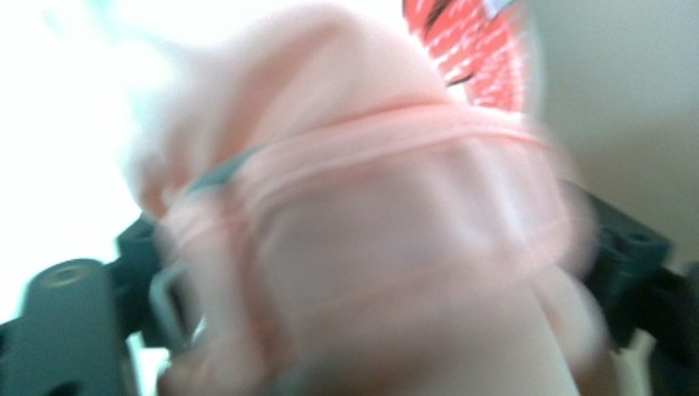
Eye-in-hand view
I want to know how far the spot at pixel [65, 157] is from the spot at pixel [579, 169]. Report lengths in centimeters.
Looks like 21.3 cm.
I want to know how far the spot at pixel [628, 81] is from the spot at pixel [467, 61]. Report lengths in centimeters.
Looks like 7.7 cm.
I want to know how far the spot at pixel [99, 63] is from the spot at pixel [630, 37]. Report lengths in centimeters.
Looks like 21.5 cm.
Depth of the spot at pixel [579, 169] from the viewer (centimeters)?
I'd say 14.8 cm.
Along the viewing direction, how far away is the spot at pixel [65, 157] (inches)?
It's about 5.7 in away.
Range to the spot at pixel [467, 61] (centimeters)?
Roughly 13.2 cm from the viewpoint.
